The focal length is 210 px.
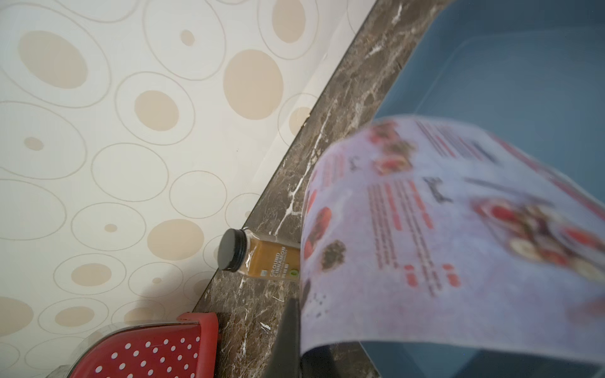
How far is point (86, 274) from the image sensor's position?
16.00 inches

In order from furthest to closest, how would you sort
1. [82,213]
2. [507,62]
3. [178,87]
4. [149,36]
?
[82,213], [178,87], [149,36], [507,62]

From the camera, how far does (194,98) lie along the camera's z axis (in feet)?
1.12

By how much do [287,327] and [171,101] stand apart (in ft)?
1.21

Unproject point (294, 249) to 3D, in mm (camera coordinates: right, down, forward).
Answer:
(-7, 70, 263)

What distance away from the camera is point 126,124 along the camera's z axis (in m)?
0.32

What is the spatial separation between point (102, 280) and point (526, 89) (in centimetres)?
67.4

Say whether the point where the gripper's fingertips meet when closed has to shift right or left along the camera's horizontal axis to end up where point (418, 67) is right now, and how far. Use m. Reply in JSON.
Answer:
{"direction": "right", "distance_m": 0.116}

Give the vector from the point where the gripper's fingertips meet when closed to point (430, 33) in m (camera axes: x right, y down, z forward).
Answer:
(0.121, -0.186, 0.102)

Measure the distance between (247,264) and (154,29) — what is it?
12.46 inches

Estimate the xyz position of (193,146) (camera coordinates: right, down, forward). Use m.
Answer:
(-0.189, -0.070, 0.377)

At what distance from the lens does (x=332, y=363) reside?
61mm

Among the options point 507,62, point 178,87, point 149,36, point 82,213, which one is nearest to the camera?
point 507,62

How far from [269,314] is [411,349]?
0.20 m

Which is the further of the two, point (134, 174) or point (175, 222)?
point (175, 222)

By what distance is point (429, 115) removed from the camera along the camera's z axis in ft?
0.69

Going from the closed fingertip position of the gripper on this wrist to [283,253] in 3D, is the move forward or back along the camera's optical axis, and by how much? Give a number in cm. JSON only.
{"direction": "forward", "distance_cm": 15.6}

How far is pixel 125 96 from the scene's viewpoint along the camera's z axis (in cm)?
30.7

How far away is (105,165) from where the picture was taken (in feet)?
1.11

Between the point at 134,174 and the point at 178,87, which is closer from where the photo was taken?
the point at 178,87

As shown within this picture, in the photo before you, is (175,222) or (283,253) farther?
(175,222)

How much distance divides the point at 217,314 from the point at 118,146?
1.077 feet

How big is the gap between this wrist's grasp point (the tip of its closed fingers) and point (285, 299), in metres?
0.21

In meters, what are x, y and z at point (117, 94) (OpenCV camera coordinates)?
(-0.261, -0.127, 0.302)

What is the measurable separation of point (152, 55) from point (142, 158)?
0.15 meters

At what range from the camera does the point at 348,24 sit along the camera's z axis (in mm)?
376

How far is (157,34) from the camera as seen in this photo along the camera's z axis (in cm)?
28.9
